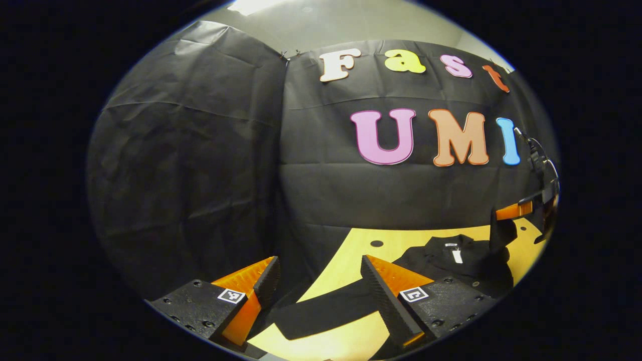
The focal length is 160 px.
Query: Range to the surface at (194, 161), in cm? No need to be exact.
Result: I'd estimate 40cm.
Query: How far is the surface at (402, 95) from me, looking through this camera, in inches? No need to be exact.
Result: The surface at (402, 95) sits about 23in away.
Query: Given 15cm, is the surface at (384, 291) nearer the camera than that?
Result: Yes.
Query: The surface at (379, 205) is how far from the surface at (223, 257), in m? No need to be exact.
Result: I get 0.73m.
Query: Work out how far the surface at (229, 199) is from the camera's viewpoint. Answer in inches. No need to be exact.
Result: Estimated at 21in.
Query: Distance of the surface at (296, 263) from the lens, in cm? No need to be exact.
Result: About 87cm.
